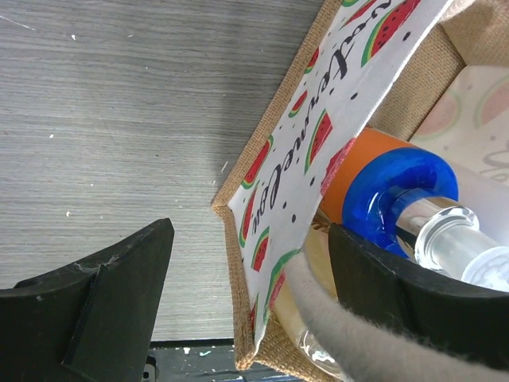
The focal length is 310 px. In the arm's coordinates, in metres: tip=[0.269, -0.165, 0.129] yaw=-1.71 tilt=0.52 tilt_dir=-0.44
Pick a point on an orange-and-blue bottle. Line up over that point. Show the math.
Orange-and-blue bottle: at (374, 179)
Spot straight below the gripper: (227, 158)
Error right in the picture ≈ 0.053 m
Error up in the picture ≈ 0.028 m (measured parallel to the ground, though from here the point appears below the landing spot)
Picture right, in the arm's axes = (cos(yaw), sin(yaw)) = (cos(-1.71), sin(-1.71)) = (-0.139, -0.990)
Picture up, in the arm's axes = (-sin(yaw), cos(yaw)) = (0.990, -0.139)
Move = error right × picture right + error up × picture up = 0.053 × (-0.139, -0.990) + 0.028 × (0.990, -0.139) = (0.020, -0.056) m
Goal = tip + move = (0.269, -0.165) + (0.020, -0.056) = (0.289, -0.221) m
Length of the move = √(0.020² + (-0.056)²) = 0.059 m
Lined up before the move (within 0.02 m)? 0.059 ≥ 0.02, so no
